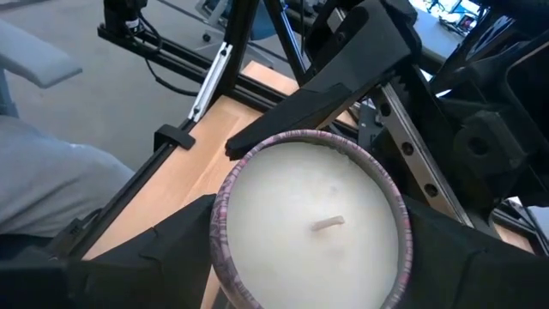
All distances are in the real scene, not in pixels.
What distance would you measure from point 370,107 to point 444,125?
58.6 centimetres

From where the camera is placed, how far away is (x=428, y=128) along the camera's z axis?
4.94 inches

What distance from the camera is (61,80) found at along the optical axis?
1.706 feet

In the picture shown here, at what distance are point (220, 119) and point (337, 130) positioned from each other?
0.790 ft

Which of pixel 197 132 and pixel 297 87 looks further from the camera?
pixel 297 87

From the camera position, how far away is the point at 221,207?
80mm

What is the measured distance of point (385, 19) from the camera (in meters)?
0.109

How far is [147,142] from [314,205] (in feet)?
4.027

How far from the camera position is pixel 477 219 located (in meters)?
0.121

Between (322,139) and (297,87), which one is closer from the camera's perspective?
(322,139)

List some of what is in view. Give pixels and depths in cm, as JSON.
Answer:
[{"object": "wall", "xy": [219, 214], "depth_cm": 8.0}]

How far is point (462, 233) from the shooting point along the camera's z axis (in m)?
0.068

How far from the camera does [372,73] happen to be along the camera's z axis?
4.29 inches

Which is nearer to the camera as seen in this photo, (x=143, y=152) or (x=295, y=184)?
(x=295, y=184)

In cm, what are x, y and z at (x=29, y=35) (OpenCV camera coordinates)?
(-48.0, -23.8, 54.1)

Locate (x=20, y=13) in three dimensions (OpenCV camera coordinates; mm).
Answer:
(-1291, -730, 1404)

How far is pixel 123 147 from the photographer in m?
1.128

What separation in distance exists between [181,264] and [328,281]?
4.3cm
